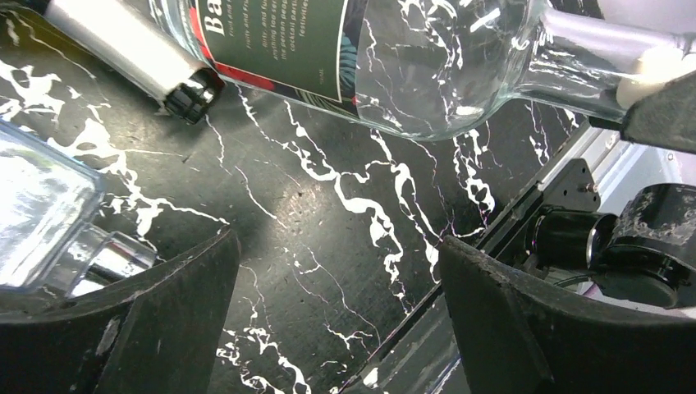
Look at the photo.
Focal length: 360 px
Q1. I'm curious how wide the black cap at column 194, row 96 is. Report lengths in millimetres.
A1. Looks like 15 mm.

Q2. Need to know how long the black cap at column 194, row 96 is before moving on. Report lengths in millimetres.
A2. It comes to about 27 mm.

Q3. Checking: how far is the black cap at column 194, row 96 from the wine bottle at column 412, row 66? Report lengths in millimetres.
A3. My estimate is 98 mm.

